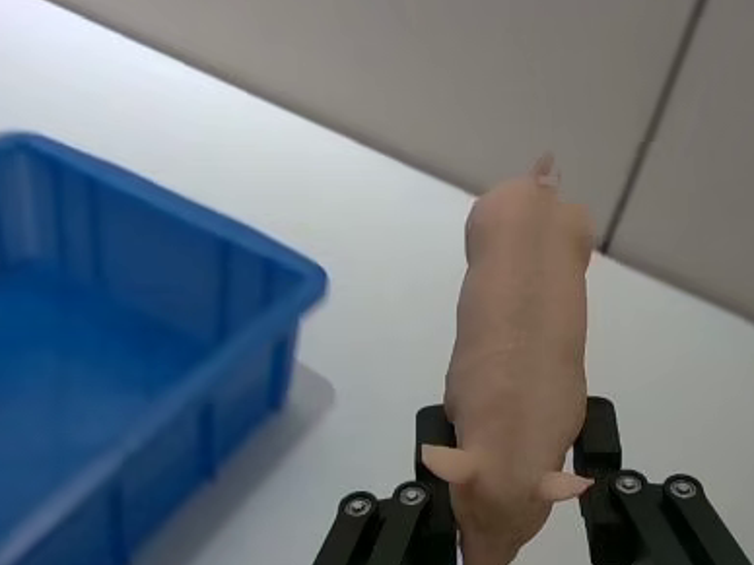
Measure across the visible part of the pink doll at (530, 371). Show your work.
Real size ≈ 2.9 cm
Endpoints: (448, 370), (585, 373)
Size in pixels = √((585 - 448)² + (373 - 370)²) = 137 px
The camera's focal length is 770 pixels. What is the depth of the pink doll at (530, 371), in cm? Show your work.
Distance from the camera = focal length × real size / size in pixels = 770 × 2.9 / 137 = 16.3 cm
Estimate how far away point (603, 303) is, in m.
0.488
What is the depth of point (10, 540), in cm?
20.8
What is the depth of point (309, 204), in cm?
50.2
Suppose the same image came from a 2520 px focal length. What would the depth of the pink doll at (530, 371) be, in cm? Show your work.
Distance from the camera = focal length × real size / size in pixels = 2520 × 2.9 / 137 = 53.3 cm
